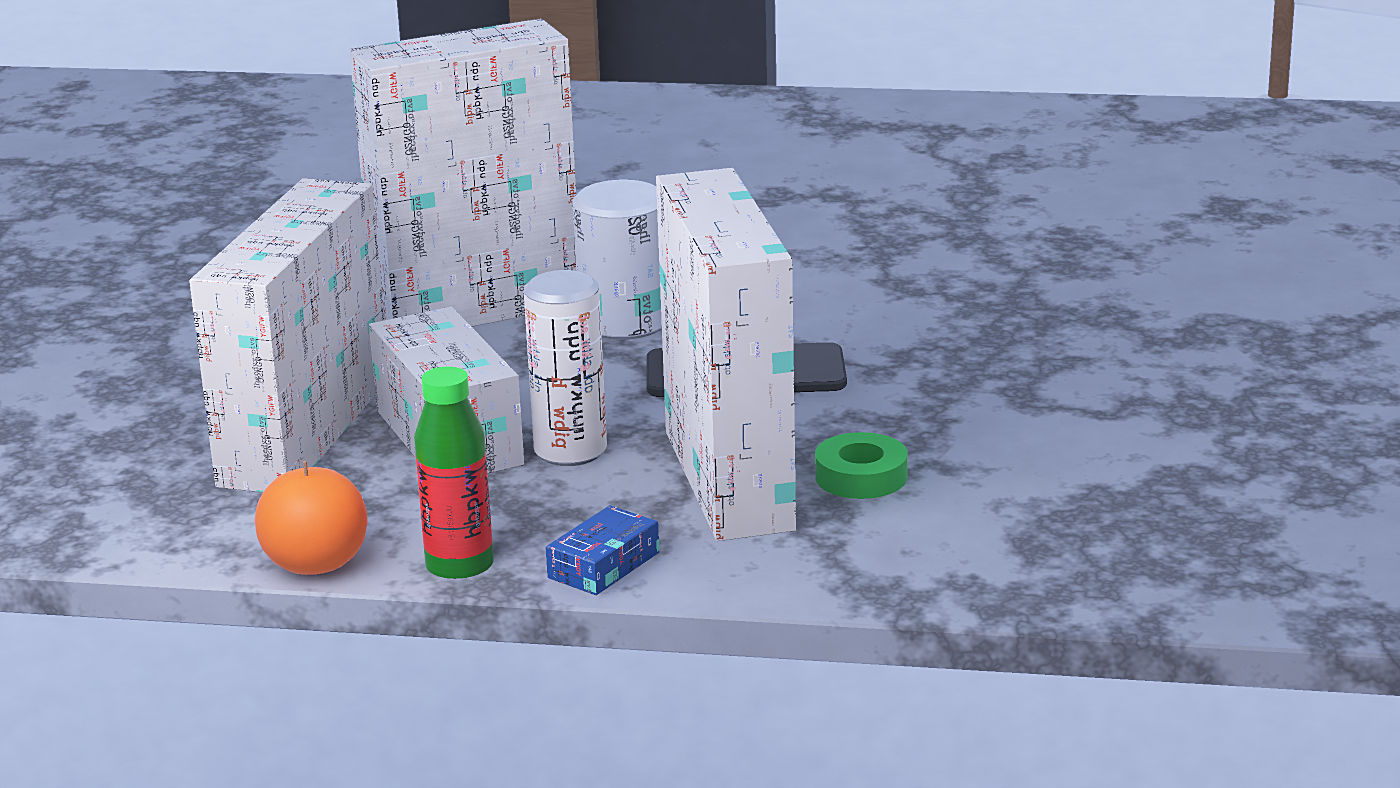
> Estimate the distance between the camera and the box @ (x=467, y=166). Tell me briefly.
Depth: 2.02 m.
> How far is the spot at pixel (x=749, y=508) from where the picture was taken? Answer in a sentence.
It's roughly 1.75 m from the lens.
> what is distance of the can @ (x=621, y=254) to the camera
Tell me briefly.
Roughly 2.02 m from the viewpoint.
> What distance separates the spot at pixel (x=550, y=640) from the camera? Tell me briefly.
Close to 1.69 m.
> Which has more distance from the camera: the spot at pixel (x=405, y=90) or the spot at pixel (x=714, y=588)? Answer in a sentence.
The spot at pixel (x=405, y=90) is further.
